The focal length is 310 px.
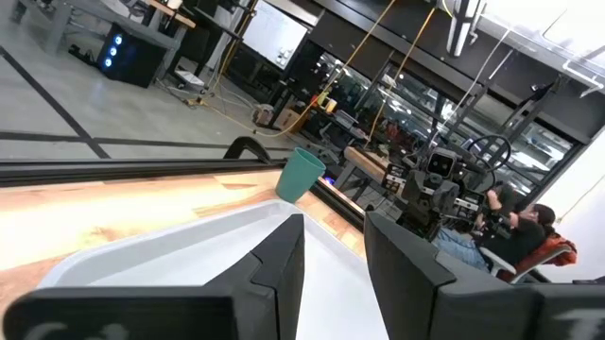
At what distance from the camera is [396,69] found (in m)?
4.885

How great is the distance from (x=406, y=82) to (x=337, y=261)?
190.84 inches

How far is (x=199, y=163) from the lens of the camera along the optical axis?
1.756 ft

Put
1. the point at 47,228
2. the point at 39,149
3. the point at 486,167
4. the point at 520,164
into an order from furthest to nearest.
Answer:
1. the point at 520,164
2. the point at 39,149
3. the point at 486,167
4. the point at 47,228

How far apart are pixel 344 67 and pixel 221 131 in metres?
2.344

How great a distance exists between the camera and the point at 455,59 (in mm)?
4702

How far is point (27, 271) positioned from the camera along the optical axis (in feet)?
0.769

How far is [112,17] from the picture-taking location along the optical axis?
323.6 centimetres

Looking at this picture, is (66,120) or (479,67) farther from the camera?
(479,67)

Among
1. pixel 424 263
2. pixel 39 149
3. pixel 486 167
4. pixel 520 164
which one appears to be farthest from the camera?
pixel 520 164

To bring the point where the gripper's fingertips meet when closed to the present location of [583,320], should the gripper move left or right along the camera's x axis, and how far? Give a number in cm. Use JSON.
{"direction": "right", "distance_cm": 2.3}

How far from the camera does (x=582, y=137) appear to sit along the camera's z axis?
13.867 feet

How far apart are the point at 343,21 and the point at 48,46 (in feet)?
13.041

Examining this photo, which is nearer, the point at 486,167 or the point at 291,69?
the point at 486,167

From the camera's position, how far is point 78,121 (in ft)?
7.213

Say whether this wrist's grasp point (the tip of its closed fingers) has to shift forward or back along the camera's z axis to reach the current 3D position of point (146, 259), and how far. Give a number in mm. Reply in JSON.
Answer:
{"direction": "forward", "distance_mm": 198}

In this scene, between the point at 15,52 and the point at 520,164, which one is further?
the point at 520,164

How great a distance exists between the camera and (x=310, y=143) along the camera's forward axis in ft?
17.882

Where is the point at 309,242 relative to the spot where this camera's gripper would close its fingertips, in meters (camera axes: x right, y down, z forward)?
(-0.002, 0.106, 0.444)

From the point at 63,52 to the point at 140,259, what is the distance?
3.924 meters

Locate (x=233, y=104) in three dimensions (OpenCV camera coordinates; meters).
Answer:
(-1.254, -1.197, 5.301)

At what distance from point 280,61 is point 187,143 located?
2709mm

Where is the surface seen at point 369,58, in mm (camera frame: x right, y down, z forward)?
(1036, -1875, 4959)

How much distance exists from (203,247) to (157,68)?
382.6 cm

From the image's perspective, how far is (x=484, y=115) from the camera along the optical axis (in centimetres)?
459.1

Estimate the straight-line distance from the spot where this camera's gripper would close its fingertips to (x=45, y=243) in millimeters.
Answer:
283

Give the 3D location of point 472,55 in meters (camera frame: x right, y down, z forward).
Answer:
(2.543, -1.803, 4.626)
